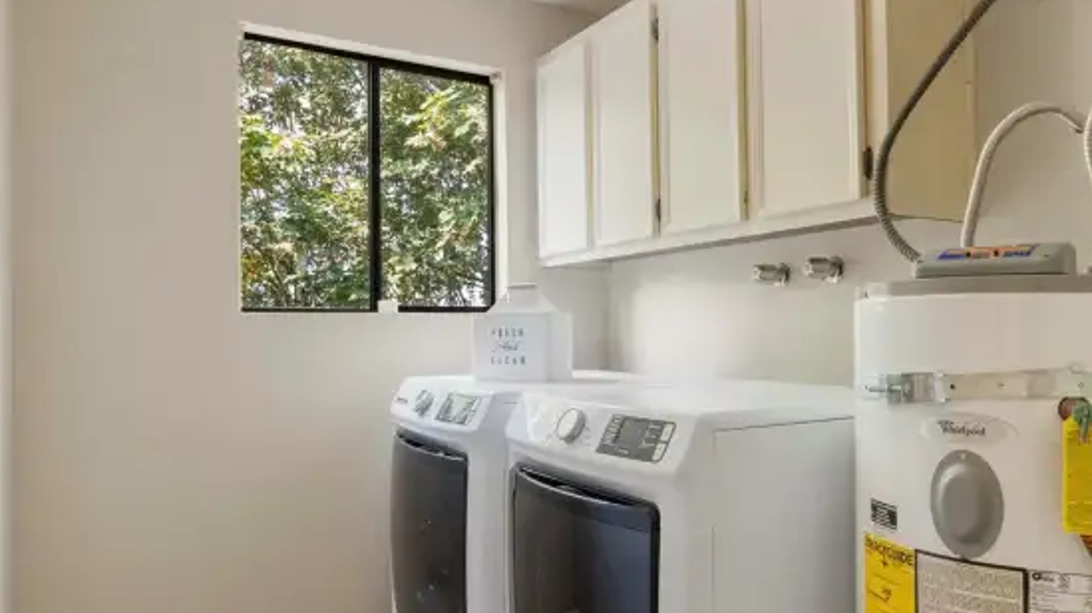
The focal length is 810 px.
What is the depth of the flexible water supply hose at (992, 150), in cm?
149.1
